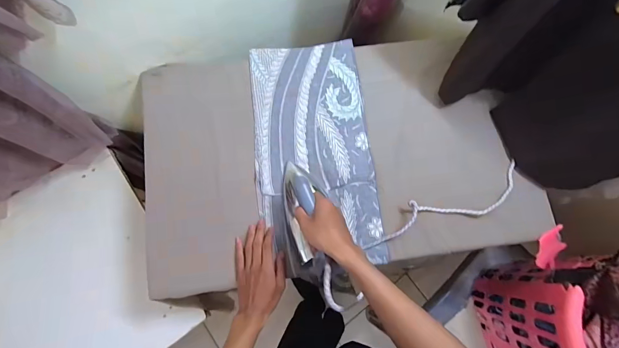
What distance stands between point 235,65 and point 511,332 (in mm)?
906

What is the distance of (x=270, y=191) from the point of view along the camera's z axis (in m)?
0.634

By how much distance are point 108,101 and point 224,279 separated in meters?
0.461

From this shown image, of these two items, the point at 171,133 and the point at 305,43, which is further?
the point at 305,43

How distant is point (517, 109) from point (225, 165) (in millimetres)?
639

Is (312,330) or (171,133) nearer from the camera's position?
(171,133)

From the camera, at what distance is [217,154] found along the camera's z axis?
76.6 cm

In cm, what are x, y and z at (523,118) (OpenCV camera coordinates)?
(41.1, -10.6, 60.9)

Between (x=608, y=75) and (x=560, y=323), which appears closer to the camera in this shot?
(x=608, y=75)

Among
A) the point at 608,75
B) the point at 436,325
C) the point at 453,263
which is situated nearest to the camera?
the point at 436,325

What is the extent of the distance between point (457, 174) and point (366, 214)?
266 mm

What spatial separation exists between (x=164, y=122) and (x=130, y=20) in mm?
203

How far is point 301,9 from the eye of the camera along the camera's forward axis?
2.582ft

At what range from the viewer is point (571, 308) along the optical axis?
54.8cm

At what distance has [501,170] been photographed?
670 mm

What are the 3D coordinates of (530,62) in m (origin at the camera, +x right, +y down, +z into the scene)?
(0.400, -0.203, 0.572)

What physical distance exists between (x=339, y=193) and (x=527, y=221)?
0.368 m

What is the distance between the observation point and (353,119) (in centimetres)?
67.3

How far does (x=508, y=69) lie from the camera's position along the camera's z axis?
605mm

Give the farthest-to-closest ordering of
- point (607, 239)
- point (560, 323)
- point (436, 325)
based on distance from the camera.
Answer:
point (607, 239), point (560, 323), point (436, 325)

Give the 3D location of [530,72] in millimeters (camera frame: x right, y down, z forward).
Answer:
(403, -185, 576)

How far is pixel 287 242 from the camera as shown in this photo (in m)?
0.608

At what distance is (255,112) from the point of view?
0.682 metres
